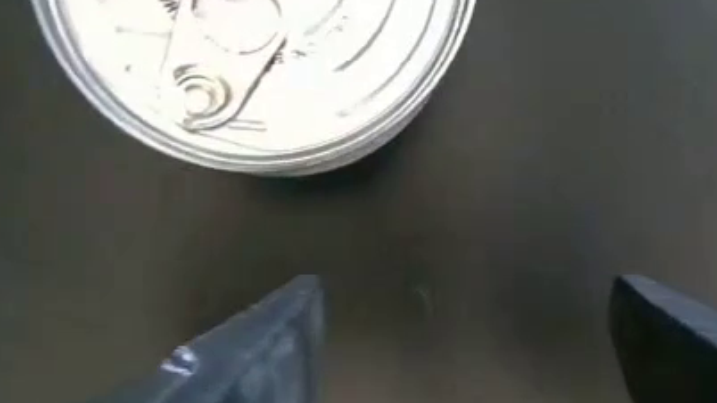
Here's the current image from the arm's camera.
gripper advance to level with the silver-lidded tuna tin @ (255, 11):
0.8 inches
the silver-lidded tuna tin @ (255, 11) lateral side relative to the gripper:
left
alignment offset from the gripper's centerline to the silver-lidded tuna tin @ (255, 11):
left by 1.7 inches / up by 2.1 inches
